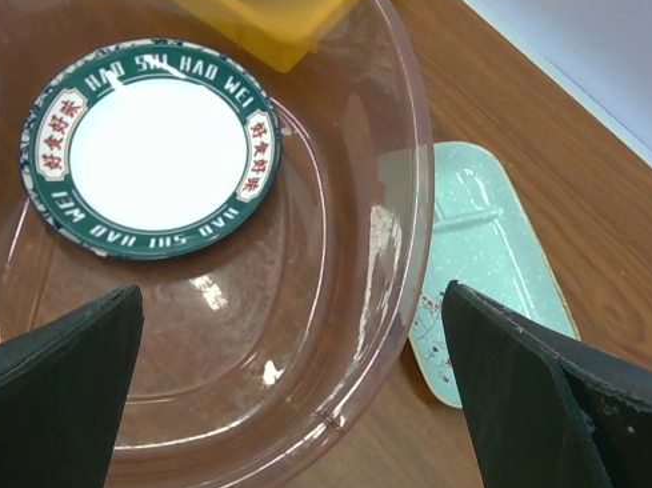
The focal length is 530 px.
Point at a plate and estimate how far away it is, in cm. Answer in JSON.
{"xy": [150, 140], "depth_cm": 44.7}
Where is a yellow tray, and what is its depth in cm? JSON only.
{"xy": [278, 18], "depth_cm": 43.7}
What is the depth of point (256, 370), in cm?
39.8
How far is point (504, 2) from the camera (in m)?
0.568
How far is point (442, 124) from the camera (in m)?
0.506
